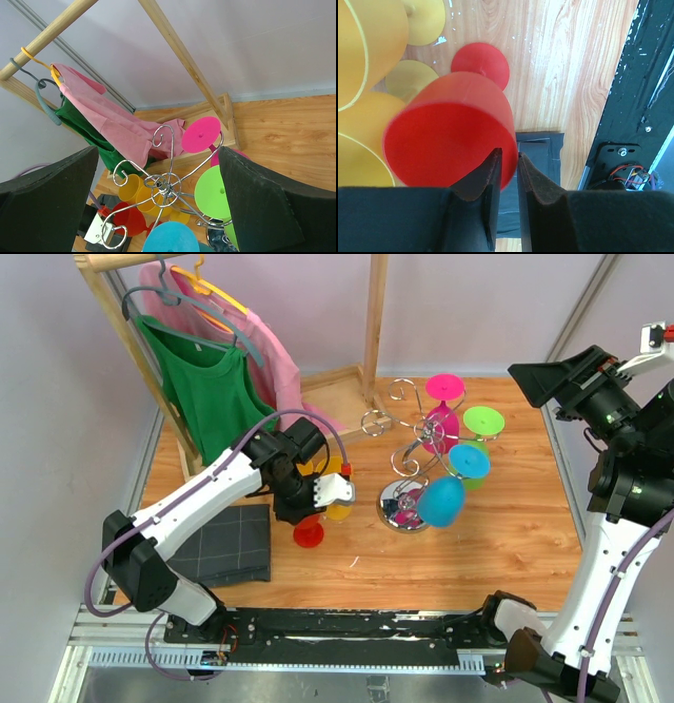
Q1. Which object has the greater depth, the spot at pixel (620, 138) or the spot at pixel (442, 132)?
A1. the spot at pixel (620, 138)

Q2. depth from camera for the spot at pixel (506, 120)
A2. 13.4 cm

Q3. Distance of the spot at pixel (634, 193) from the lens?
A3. 3.4 cm

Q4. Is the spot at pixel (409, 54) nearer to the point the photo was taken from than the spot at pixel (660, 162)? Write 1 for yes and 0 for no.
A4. 1

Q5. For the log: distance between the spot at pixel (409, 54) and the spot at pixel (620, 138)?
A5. 33.0 cm

